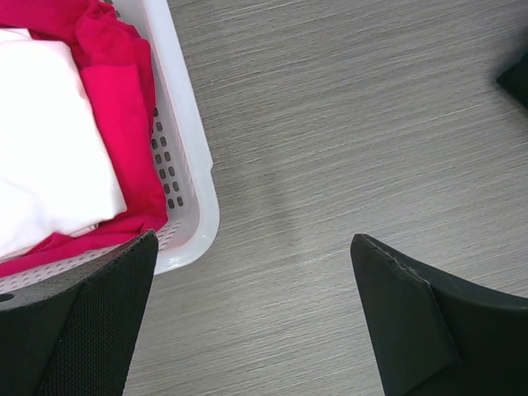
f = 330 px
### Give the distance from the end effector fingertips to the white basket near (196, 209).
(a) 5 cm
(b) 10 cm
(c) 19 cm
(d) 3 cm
b

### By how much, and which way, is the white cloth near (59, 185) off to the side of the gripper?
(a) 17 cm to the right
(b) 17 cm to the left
b

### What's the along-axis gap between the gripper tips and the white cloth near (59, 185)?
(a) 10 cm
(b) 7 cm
a

